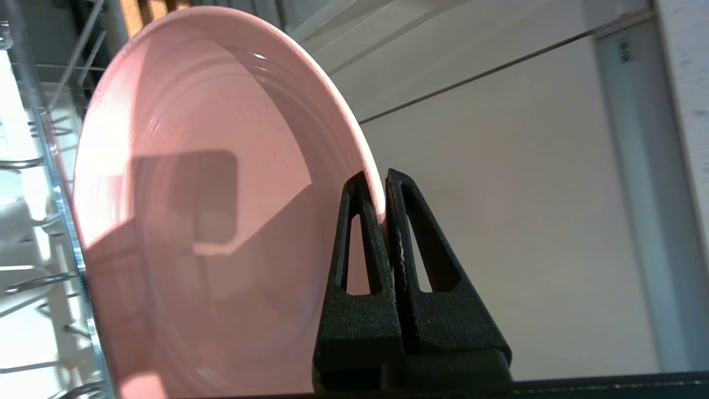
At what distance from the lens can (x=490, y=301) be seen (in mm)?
358
